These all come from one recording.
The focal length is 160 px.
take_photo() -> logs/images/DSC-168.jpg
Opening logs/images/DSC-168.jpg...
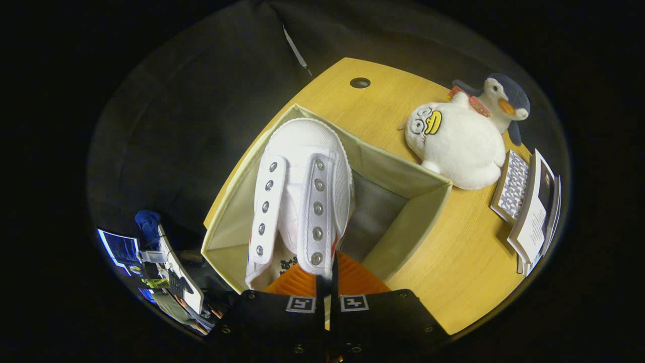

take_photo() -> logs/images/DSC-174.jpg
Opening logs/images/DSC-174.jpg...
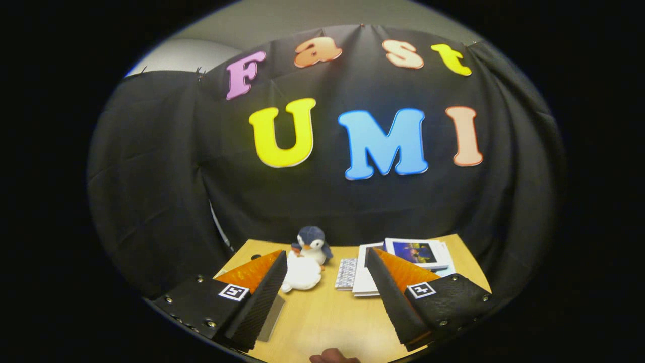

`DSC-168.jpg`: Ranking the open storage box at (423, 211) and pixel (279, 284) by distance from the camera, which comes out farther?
The open storage box at (423, 211)

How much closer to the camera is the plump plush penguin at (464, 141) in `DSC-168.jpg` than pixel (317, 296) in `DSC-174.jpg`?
0.291 m

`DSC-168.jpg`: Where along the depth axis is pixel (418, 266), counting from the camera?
0.247 m

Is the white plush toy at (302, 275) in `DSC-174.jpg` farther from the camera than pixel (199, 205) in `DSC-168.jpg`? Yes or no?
No

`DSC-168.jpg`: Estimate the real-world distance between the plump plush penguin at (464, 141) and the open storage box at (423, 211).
0.149 m

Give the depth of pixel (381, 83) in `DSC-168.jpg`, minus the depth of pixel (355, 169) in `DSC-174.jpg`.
-0.291 m

